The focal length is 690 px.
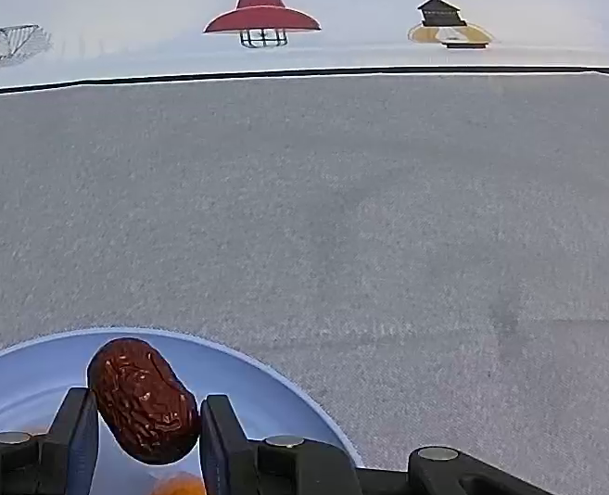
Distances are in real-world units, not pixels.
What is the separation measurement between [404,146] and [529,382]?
6.24 inches

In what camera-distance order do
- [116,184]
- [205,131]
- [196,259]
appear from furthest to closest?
[205,131] → [116,184] → [196,259]

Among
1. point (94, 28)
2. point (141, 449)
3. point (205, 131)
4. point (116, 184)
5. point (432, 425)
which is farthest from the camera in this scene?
point (94, 28)

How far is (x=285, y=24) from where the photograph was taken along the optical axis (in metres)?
0.474

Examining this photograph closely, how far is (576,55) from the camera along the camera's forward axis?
0.475m

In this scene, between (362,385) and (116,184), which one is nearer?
(362,385)

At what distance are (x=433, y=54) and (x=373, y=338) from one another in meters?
0.240

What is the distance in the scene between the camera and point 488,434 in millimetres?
273

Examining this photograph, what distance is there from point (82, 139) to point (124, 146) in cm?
2.7

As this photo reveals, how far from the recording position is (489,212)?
1.182 feet

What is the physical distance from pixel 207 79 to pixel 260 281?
0.549 feet

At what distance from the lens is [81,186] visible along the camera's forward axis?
1.171 ft

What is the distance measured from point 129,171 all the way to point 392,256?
0.486 ft

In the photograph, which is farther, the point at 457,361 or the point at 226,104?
the point at 226,104

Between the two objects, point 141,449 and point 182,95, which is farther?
point 182,95

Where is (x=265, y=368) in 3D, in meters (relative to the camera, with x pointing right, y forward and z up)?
(-0.014, 0.261, -0.046)

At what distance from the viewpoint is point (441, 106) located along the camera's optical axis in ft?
1.382

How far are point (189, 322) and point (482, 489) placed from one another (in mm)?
226

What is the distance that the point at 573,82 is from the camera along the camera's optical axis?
1.482ft

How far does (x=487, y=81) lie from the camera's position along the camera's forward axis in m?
0.444

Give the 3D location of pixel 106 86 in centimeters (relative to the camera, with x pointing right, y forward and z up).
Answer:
(-12.4, 41.9, 10.3)

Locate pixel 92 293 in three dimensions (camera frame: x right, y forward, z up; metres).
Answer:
(-0.098, 0.309, -0.021)

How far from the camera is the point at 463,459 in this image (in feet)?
0.318
